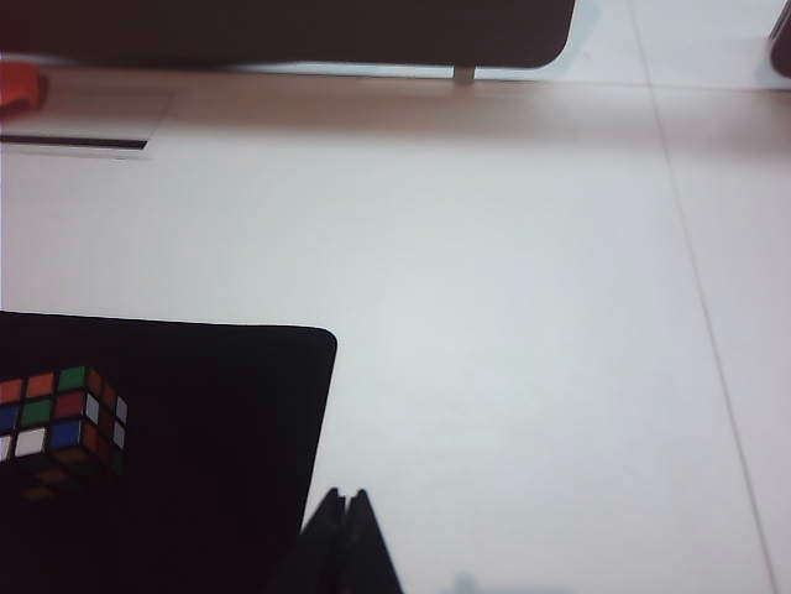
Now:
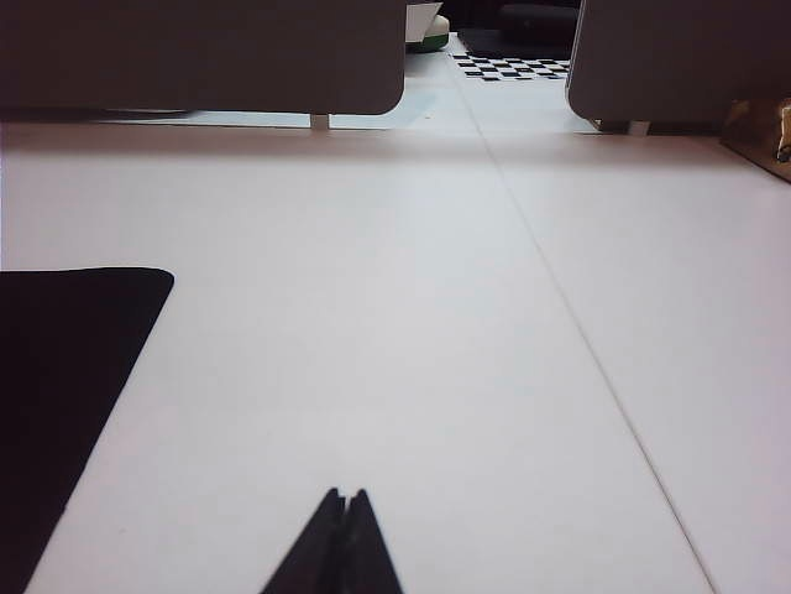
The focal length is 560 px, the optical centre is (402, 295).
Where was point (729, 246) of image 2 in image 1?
out of view
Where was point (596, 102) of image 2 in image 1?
out of view
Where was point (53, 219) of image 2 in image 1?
[217, 237]
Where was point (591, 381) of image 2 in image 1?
[743, 526]
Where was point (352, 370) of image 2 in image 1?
[507, 483]
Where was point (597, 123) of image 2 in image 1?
out of view
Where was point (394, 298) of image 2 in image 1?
[547, 382]
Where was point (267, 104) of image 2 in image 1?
[409, 59]
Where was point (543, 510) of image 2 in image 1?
out of view
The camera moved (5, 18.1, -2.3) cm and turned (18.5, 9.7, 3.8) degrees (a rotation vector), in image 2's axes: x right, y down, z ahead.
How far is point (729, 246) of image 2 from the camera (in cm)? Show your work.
In image 1: out of view, so can't triangulate
Depth ≈ 48.3 cm
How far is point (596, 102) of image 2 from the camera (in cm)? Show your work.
In image 1: out of view, so can't triangulate
Depth ≈ 69.8 cm
